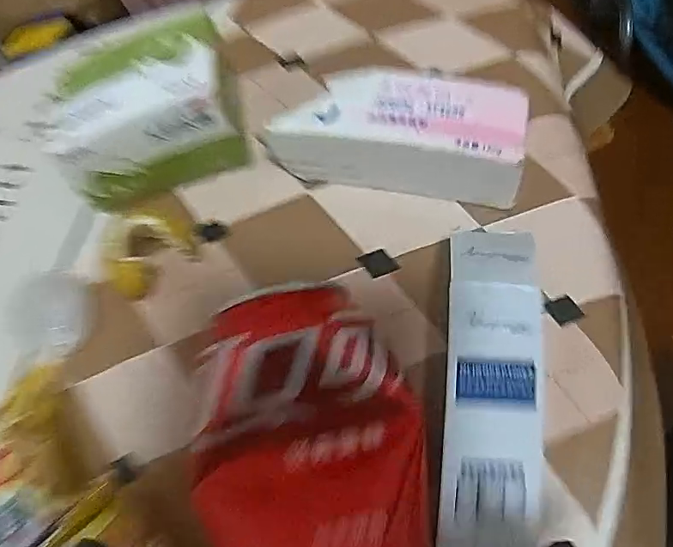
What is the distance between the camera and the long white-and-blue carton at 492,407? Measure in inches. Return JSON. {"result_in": 6}
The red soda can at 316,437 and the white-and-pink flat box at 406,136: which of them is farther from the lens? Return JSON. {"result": "white-and-pink flat box"}
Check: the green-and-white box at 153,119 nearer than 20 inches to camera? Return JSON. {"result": true}
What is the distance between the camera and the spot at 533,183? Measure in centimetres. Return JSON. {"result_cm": 23}
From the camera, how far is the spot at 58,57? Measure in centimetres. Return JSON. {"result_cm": 35}
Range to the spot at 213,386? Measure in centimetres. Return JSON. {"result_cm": 17}
